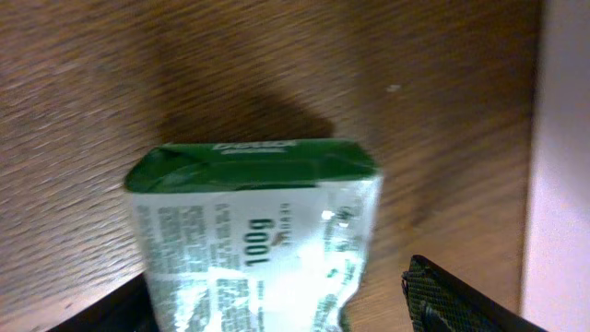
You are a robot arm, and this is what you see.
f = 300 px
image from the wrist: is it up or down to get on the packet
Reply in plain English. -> In the camera picture, the vertical way to aim at the packet is up.
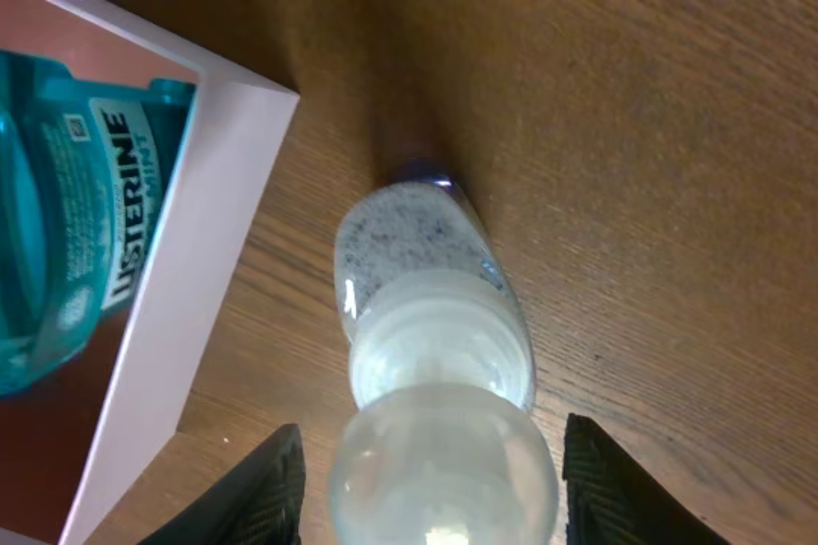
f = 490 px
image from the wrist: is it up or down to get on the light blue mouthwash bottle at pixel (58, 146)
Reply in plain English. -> In the camera picture, the vertical way to aim at the light blue mouthwash bottle is up.
